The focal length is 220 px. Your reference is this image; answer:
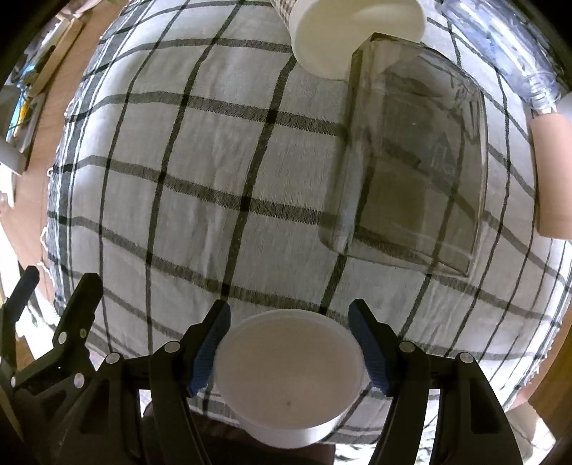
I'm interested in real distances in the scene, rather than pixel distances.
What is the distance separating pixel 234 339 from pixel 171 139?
4.21 inches

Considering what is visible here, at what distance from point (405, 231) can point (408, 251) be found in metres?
0.01

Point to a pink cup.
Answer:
(551, 175)

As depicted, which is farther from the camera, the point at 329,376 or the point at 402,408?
the point at 329,376

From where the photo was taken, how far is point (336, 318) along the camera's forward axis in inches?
4.35

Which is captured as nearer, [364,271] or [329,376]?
[329,376]

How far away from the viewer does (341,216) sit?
10.1 centimetres

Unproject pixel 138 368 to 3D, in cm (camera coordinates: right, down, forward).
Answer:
(-5.9, 4.8, 6.1)

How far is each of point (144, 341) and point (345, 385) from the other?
141mm

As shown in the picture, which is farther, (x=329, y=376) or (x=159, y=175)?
(x=159, y=175)

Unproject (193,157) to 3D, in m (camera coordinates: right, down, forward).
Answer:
(-0.049, -0.046, 0.100)

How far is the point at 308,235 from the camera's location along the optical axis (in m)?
0.10

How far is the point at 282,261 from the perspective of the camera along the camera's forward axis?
0.351 ft

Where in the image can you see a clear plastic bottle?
(501, 47)

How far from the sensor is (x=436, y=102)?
8.2 cm

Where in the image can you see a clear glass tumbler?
(410, 157)

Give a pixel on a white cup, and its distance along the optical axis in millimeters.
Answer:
(287,375), 73 millimeters

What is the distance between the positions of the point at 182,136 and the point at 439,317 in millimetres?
180

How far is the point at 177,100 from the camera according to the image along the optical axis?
3.70 inches

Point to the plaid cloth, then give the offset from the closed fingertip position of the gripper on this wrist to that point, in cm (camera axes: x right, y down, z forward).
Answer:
(200, 171), offset (-4.6, -7.4, -2.8)

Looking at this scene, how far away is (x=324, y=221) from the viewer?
0.334ft

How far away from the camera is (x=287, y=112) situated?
9.3 cm
